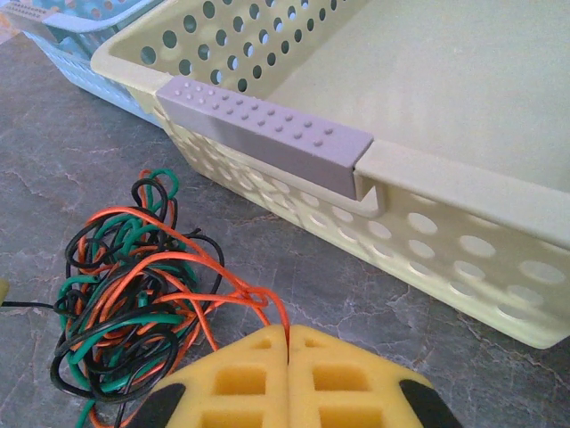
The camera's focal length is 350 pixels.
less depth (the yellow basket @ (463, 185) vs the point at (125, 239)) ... yellow basket @ (463, 185)
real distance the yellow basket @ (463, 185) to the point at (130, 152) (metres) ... 0.235
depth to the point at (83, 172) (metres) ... 0.246
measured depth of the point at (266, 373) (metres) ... 0.069
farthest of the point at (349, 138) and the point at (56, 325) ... point at (56, 325)
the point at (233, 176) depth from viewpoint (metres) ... 0.169
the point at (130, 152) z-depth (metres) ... 0.246
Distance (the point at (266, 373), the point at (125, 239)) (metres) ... 0.098
